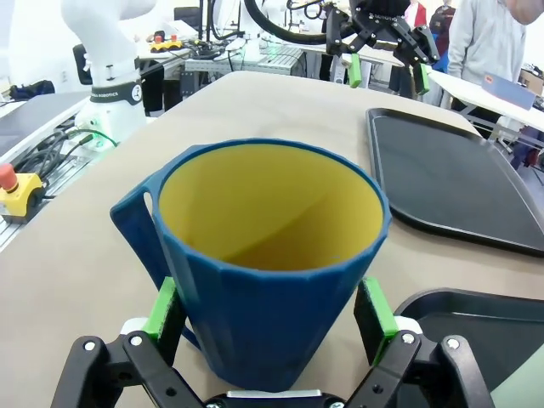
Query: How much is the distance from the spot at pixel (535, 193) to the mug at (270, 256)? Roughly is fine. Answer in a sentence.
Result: The straight-line distance between the spot at pixel (535, 193) and the mug at (270, 256) is 326cm.
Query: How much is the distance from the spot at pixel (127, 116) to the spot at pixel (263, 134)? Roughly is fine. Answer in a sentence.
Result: The straight-line distance between the spot at pixel (127, 116) and the spot at pixel (263, 134) is 37cm.
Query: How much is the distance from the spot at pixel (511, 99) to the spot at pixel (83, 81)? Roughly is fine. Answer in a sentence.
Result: The straight-line distance between the spot at pixel (511, 99) and the spot at pixel (83, 81) is 306cm.
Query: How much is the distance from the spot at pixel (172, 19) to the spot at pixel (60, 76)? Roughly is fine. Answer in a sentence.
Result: The straight-line distance between the spot at pixel (172, 19) and the spot at pixel (60, 76) is 201cm.
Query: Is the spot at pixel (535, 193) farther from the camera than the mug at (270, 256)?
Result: yep
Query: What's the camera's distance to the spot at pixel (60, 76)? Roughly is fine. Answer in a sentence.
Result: The depth of the spot at pixel (60, 76) is 243cm.
